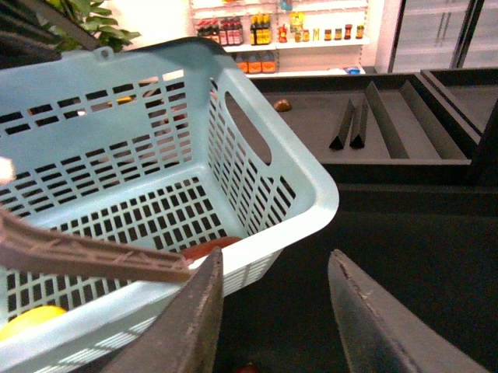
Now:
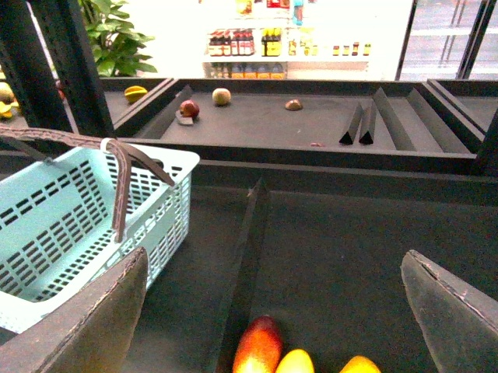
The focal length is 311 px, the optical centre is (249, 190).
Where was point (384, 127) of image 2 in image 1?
[375, 127]
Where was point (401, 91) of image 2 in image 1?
[393, 83]
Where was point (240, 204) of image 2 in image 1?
hidden
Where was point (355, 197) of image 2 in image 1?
[346, 213]
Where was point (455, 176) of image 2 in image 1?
[448, 188]
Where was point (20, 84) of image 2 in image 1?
out of view
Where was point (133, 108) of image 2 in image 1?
hidden
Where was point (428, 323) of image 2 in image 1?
on the gripper
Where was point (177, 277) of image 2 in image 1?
hidden
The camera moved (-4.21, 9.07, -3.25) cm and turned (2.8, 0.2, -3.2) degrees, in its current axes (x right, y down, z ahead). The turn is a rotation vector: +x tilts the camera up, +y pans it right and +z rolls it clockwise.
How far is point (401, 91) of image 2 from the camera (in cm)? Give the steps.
In image 1: (393, 83)
Lens distortion: small
With the camera's turn undone = (393, 83) rotated by (-2.8, -0.2, 3.2) degrees = (395, 108)
Parallax in y = 108 − 91 = 17 px
Pixels from centre = 108 − 190 = -82 px
Depth = (focal length × move down − pixels from centre × move ahead) ÷ parallax = (311 × 9.07 − (-82) × (-3.25)) ÷ 17 = (2820.77 − 266.5) ÷ 17 = 2554.27 ÷ 17 = 150.3 cm
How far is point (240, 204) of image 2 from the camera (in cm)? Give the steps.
In image 1: hidden, so can't triangulate
Estimated depth ≈ 78.3 cm
